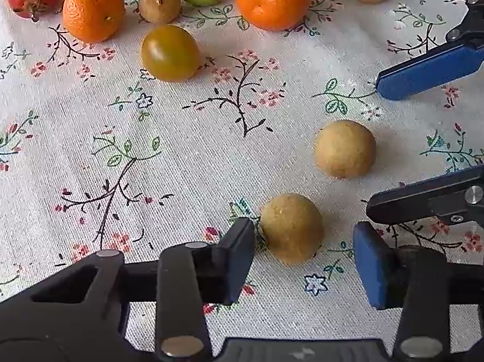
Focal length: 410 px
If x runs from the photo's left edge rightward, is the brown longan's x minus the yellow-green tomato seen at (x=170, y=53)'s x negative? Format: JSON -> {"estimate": "no"}
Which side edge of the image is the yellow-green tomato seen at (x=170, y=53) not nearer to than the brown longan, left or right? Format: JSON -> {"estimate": "right"}
